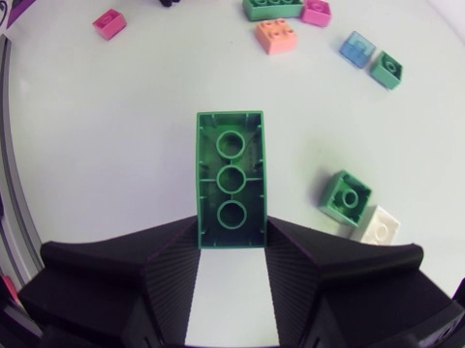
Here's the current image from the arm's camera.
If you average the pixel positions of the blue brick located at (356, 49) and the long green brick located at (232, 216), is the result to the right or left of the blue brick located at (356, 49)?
Left.
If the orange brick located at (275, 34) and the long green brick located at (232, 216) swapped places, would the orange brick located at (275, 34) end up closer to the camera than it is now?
Yes.
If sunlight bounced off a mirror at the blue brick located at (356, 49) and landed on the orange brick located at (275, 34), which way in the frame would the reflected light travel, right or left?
Left.
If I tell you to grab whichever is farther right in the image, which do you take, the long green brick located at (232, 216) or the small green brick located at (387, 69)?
The small green brick.
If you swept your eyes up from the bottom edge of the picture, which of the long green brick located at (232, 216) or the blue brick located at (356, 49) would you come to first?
The long green brick.
